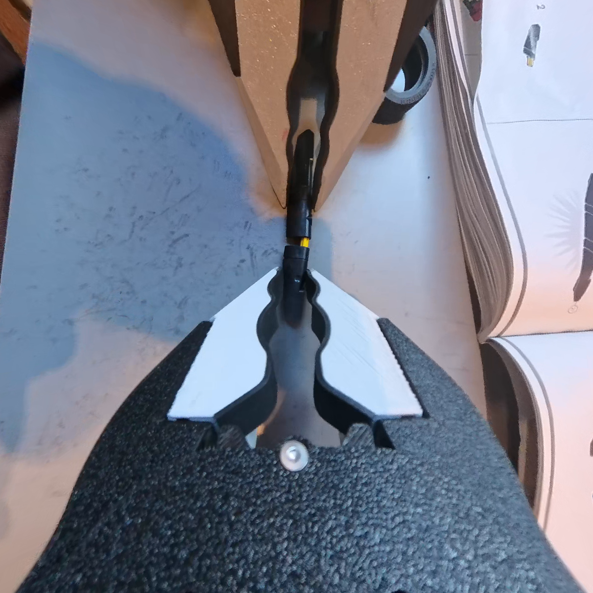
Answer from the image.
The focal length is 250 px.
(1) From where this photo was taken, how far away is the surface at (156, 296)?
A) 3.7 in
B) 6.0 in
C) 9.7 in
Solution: B)
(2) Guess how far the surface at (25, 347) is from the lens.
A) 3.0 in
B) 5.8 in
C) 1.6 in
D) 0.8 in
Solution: B)
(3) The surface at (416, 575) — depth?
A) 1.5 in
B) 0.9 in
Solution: A)
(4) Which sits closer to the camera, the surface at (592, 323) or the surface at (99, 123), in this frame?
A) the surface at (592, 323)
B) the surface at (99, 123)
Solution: A)
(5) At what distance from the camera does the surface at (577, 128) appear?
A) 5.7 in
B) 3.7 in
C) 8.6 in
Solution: A)
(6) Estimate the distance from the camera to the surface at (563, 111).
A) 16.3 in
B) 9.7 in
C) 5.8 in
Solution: C)
